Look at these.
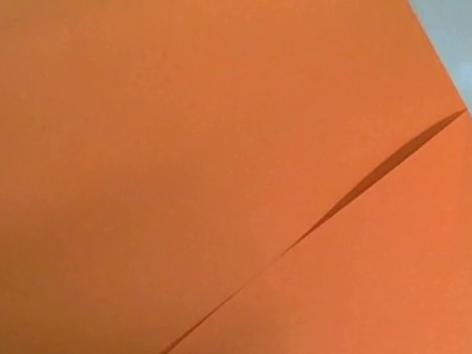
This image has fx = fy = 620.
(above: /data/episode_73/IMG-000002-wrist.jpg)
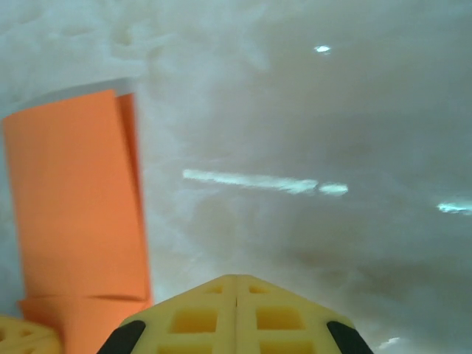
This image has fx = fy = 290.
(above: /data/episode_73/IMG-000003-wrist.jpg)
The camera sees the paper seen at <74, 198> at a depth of 0.152 m.
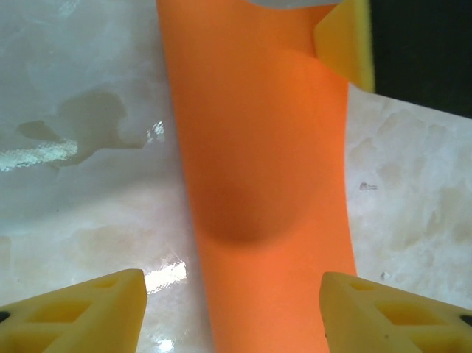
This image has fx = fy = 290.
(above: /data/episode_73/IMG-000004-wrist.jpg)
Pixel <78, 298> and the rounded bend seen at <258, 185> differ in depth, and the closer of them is pixel <78, 298>.
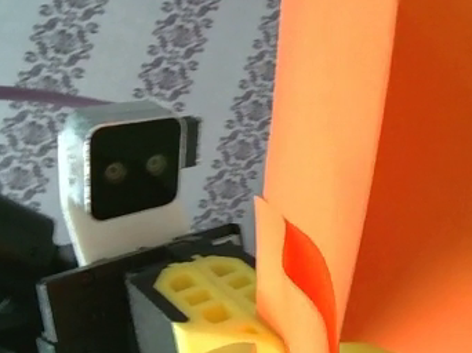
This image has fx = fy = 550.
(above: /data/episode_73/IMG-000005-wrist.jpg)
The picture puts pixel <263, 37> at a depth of 0.745 m.
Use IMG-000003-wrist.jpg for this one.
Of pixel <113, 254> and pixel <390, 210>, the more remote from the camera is pixel <113, 254>.
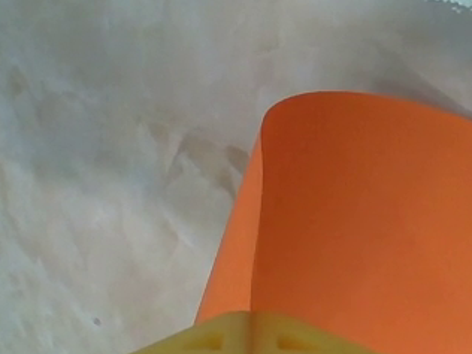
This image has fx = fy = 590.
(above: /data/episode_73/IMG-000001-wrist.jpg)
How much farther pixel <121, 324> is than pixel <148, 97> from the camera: 0.045 m.
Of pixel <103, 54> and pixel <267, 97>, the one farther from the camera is pixel <103, 54>.
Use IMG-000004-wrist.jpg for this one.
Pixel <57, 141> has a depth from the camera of 0.116 m.
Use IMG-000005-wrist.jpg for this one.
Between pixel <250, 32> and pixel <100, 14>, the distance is 0.195 m.
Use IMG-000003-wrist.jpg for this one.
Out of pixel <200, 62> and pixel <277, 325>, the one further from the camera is pixel <200, 62>.
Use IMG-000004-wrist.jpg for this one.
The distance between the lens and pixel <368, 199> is 0.186 m.
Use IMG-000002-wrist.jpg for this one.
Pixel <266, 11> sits 0.103 m from the camera.
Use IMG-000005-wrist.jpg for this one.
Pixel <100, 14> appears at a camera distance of 0.686 m.
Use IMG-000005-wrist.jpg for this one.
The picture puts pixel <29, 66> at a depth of 0.676 m.
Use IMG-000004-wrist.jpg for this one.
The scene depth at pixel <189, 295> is 0.151 m.
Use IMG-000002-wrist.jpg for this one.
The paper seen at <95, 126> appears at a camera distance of 0.091 m.
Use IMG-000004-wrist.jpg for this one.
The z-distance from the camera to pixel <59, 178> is 0.119 m.
